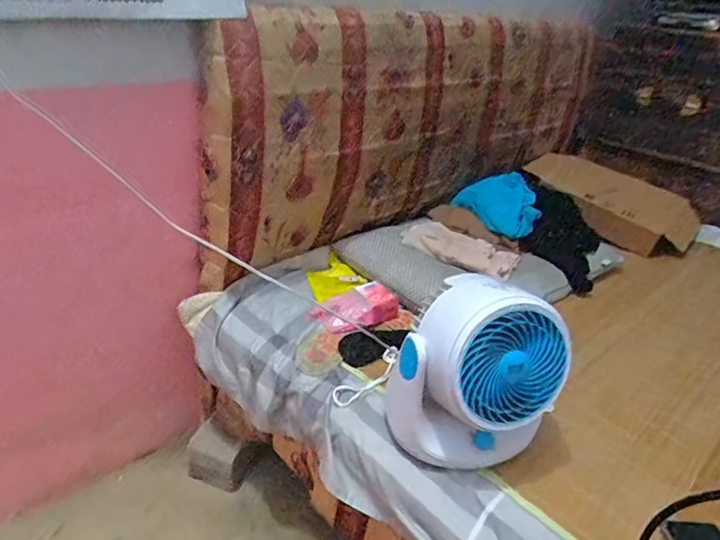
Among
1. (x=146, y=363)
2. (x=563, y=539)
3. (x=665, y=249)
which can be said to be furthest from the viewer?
(x=665, y=249)

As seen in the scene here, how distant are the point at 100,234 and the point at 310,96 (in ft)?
1.439

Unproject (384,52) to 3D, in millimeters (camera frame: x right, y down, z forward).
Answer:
(52, -469, 1101)

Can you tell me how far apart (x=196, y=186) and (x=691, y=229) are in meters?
1.413

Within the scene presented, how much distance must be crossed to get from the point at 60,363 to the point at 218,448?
1.202 ft

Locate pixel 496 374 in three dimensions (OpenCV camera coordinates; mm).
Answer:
(174, 134, 654)

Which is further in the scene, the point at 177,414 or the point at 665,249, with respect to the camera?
the point at 665,249

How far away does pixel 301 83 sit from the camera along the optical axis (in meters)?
0.885

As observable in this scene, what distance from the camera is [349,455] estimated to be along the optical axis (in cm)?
75.4

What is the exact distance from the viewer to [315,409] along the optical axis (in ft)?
2.617

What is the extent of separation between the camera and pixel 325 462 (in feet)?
2.539

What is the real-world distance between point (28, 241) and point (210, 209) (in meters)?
0.294

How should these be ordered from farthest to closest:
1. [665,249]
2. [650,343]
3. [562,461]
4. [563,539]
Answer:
[665,249]
[650,343]
[562,461]
[563,539]

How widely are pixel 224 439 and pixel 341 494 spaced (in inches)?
16.64

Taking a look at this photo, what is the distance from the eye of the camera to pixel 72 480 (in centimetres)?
103.5

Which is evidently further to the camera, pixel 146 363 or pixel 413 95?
pixel 413 95

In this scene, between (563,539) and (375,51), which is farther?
(375,51)

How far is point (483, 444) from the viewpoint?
0.735m

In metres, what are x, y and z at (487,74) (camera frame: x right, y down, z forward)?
(0.286, -0.441, 1.165)

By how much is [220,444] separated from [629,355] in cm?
91.5

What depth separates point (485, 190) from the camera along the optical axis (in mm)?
1355

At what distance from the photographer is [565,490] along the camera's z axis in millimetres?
742

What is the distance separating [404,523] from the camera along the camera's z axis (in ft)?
2.272
